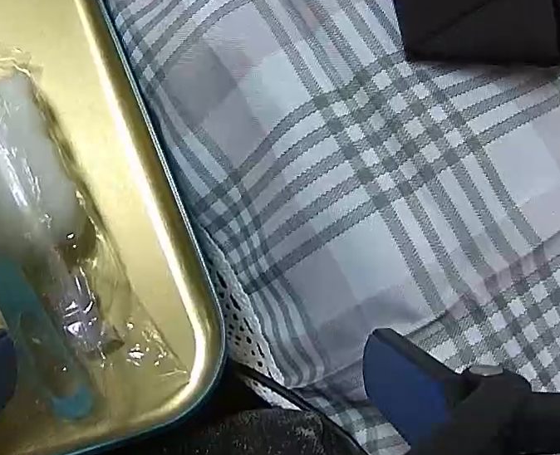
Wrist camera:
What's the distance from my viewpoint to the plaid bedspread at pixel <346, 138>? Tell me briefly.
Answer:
Roughly 21.5 centimeters.
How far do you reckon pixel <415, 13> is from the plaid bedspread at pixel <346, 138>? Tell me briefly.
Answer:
Roughly 5.2 centimeters.
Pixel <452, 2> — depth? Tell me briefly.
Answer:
Close to 19.7 centimeters.
